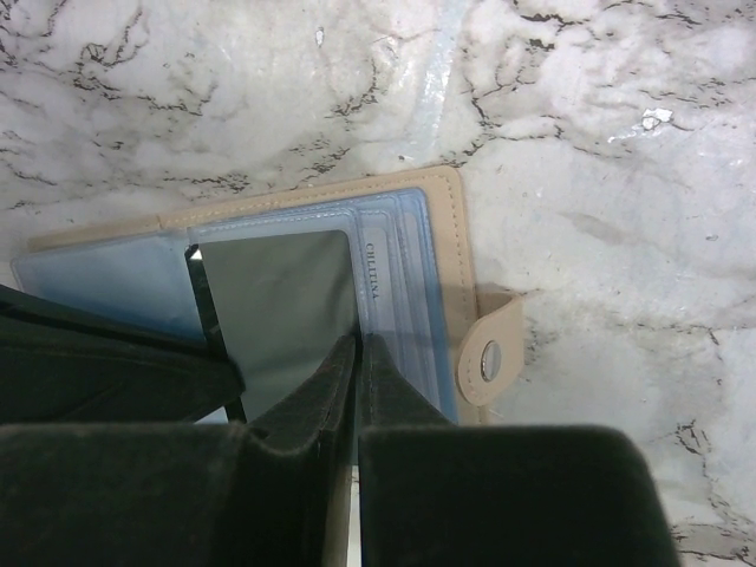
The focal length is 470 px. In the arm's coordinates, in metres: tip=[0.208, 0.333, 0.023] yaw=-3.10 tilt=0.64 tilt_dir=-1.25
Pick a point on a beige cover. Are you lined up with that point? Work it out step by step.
Beige cover: at (474, 324)
Spot straight below the gripper: (371, 332)
Offset right in the picture ≈ 0.035 m
Offset up in the picture ≈ 0.012 m
Picture right, in the arm's axes = (cos(yaw), sin(yaw)) = (cos(-3.10), sin(-3.10)) = (-0.999, -0.042)
Picture up, in the arm's axes = (-sin(yaw), cos(yaw)) = (0.042, -0.999)
Move = offset right × picture right + offset up × picture up = 0.035 × (-0.999, -0.042) + 0.012 × (0.042, -0.999) = (-0.034, -0.013) m
Goal = tip + move = (0.208, 0.333) + (-0.034, -0.013) = (0.174, 0.320) m
Distance to move = √((-0.034)² + (-0.013)²) = 0.036 m
Lined up (within 0.02 m)? 0.036 ≥ 0.02, so no
